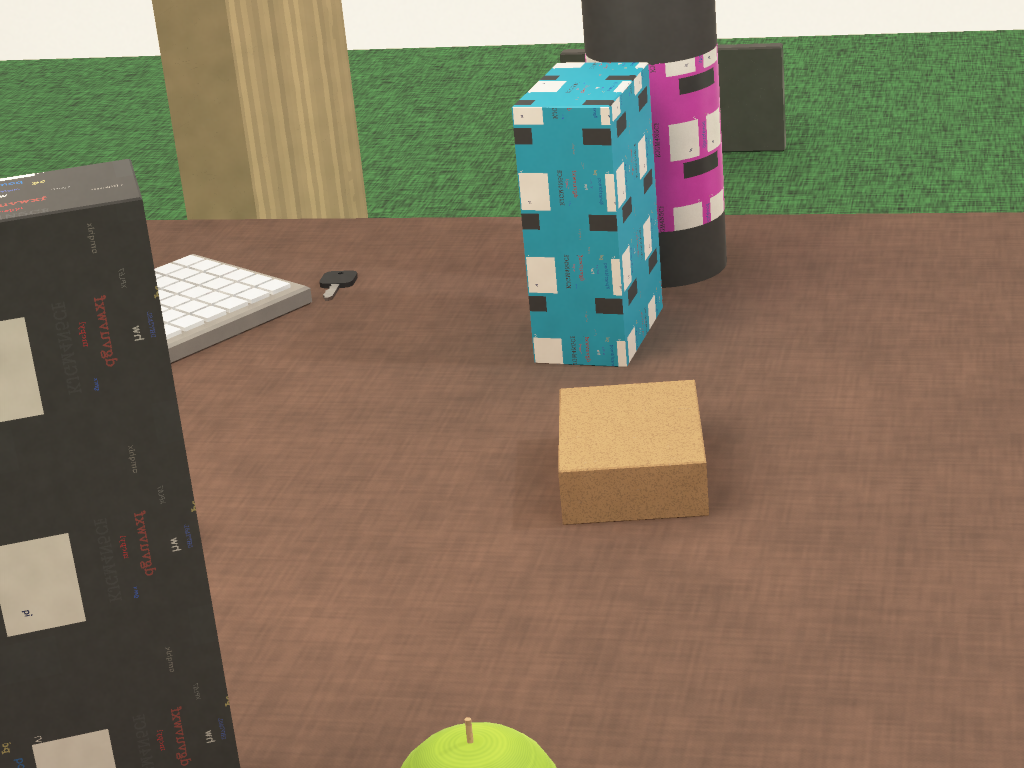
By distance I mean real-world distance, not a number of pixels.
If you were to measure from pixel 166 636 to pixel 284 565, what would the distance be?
25.3 cm

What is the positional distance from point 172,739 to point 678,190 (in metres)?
0.634

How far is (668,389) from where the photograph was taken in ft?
3.571

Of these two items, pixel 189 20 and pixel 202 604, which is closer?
pixel 202 604

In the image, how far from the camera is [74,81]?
5.686 metres

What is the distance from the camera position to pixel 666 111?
1.269 meters

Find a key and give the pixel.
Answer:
[336, 282]

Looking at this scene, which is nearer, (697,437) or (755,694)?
(755,694)

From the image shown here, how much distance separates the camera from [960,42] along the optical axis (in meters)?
5.229

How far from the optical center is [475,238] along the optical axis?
1.443 metres

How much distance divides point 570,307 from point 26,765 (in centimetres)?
52.8

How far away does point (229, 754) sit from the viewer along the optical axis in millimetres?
782

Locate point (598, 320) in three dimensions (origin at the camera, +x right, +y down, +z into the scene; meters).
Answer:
(0.053, -0.039, 1.193)

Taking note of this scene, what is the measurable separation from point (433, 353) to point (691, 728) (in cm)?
45.9

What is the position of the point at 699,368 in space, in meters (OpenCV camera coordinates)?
(0.115, -0.009, 1.191)

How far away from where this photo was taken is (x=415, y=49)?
5.681m

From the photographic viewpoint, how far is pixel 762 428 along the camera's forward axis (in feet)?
3.629

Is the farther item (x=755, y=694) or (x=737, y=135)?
(x=737, y=135)
